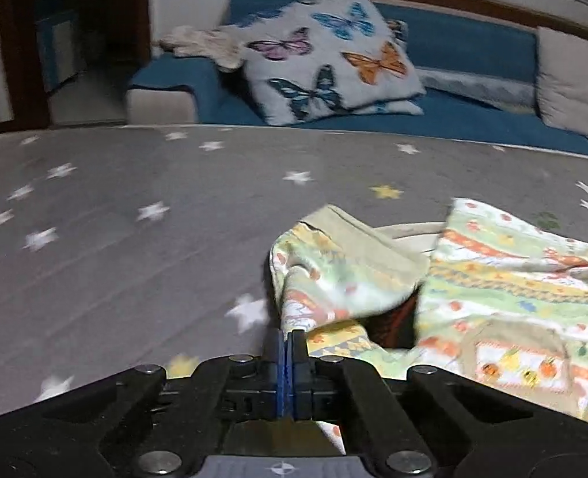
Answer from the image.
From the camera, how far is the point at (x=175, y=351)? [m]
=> 0.23 meters
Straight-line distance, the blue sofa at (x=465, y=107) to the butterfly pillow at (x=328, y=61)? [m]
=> 0.67 meters
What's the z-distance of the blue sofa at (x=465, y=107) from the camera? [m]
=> 1.64 meters
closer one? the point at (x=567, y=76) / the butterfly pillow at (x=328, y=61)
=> the butterfly pillow at (x=328, y=61)
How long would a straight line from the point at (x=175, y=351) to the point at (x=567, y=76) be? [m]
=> 2.03 meters
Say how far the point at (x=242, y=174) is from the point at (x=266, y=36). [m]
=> 1.16 meters
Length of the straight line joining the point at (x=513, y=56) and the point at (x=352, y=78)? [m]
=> 0.90 meters
